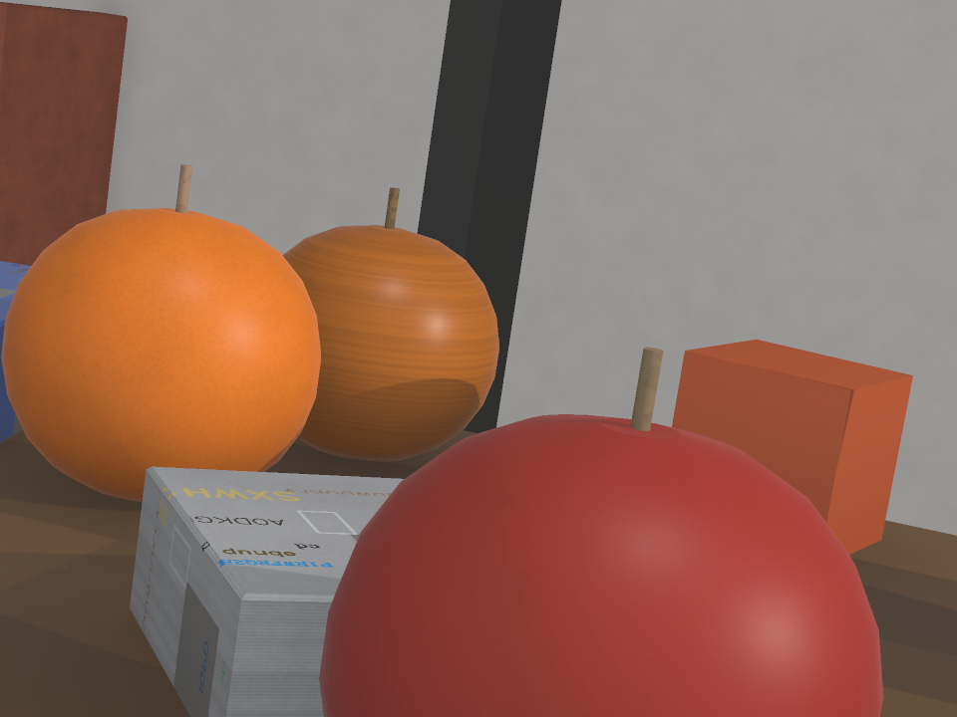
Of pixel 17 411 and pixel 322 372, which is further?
pixel 322 372

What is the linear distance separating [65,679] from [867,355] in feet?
9.755

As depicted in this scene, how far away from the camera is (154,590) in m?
0.318

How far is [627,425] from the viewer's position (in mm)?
234

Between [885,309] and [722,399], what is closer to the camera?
[722,399]

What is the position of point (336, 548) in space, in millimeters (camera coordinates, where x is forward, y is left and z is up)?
(297, 23, -30)

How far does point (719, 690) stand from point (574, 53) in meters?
3.001

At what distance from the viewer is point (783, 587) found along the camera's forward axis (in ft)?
0.700

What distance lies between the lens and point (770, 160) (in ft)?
10.321

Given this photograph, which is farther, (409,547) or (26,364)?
(26,364)

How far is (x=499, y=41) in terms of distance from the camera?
135.8 cm

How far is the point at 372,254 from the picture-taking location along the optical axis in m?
0.450

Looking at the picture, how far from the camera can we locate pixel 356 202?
10.609 feet

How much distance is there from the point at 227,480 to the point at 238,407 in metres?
0.055

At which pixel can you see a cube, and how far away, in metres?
[803, 424], 0.434 metres

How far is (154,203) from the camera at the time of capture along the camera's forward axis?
10.737 feet

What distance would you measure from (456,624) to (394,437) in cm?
24.3

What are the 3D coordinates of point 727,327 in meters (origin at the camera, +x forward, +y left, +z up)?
(3.199, -0.427, 0.054)
